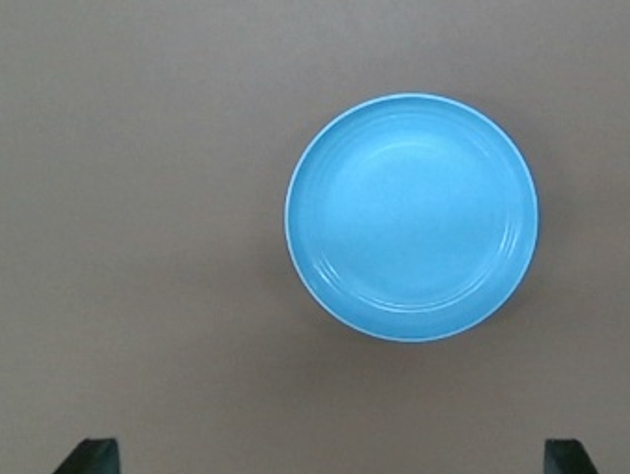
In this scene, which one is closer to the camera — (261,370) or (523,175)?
(523,175)

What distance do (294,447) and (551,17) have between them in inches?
16.32

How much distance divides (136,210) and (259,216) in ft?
0.329

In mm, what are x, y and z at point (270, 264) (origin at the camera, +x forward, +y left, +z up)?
(602, 35, -22)

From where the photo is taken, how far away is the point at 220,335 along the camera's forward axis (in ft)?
2.028

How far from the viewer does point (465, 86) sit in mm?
556

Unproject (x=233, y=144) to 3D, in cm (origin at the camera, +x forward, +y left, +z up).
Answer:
(58.3, 6.5, 7.5)

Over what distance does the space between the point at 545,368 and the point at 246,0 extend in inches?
15.27

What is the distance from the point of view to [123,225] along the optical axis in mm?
605

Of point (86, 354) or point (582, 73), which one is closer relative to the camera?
point (582, 73)

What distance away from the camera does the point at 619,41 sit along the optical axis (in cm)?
53.8

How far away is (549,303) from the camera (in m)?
0.588

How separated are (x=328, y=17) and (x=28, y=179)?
0.905ft

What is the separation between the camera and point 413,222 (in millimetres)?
579

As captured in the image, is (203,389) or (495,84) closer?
(495,84)

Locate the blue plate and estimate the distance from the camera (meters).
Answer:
[411,216], 0.578 meters

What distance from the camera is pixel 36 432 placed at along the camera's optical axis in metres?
0.651

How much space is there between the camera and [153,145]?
23.18 inches
